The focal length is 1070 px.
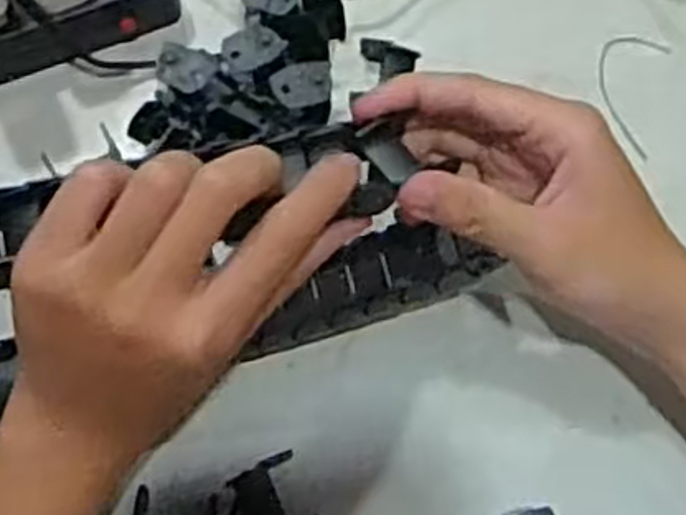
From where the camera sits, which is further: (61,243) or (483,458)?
(483,458)

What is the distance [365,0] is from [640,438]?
24.5 cm

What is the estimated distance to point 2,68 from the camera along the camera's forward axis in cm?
49.5

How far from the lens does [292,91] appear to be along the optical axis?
475mm

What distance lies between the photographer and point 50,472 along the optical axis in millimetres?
382

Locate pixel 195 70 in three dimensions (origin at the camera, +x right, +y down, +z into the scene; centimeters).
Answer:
(-6.6, -8.5, 48.6)

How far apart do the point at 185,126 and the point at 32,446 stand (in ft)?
0.53

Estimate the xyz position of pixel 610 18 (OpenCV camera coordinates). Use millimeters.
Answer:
(132, -118, 522)

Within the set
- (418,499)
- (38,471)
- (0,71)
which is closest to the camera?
(38,471)

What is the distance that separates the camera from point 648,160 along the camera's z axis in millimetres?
501

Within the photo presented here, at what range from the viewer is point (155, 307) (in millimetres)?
332

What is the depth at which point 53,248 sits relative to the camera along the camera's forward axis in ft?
1.11

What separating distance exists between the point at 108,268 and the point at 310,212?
6.9cm

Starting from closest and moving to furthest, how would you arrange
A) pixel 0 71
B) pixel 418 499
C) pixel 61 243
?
pixel 61 243 < pixel 418 499 < pixel 0 71

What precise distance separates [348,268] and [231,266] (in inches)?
4.36

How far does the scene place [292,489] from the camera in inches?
17.34

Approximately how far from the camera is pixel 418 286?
1.421 feet

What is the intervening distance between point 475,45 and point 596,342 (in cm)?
15.5

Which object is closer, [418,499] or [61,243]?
[61,243]

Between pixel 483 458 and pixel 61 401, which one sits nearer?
pixel 61 401

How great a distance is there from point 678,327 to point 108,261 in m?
0.21

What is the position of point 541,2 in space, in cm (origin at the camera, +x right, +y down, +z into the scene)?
(9.8, -12.6, 52.5)

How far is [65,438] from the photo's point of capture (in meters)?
0.38
